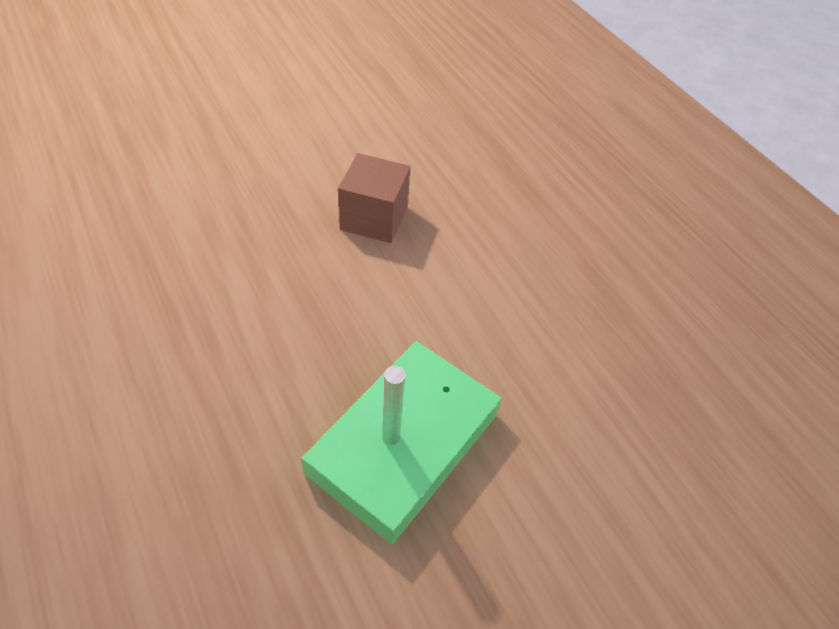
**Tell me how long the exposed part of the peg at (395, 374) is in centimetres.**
6.3

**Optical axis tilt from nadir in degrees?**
38

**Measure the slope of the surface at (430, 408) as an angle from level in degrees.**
0

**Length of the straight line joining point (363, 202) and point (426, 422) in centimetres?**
16.7

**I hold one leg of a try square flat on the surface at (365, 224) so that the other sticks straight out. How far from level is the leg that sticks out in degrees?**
0

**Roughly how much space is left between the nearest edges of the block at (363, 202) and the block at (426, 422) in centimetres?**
10.0

